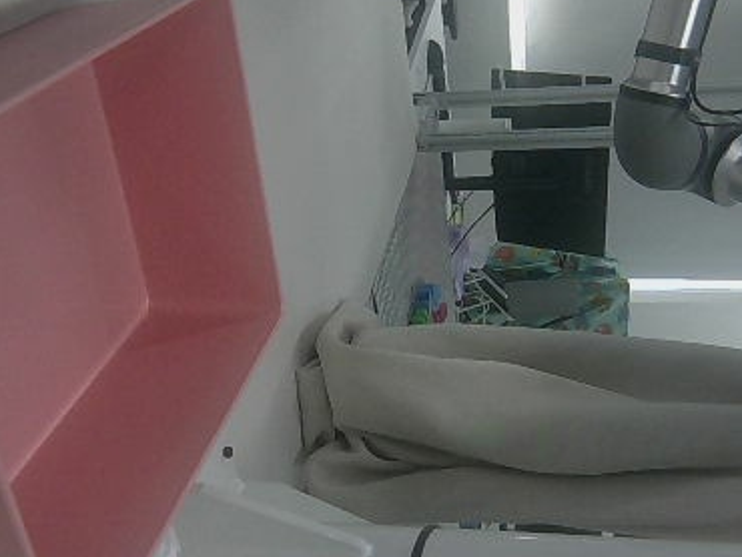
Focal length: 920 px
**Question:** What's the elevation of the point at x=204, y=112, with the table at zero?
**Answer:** Its height is 7.3 centimetres.

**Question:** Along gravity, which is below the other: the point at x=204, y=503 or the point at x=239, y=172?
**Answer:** It's the point at x=204, y=503.

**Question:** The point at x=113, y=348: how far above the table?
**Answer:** Its height is 0.0 centimetres.

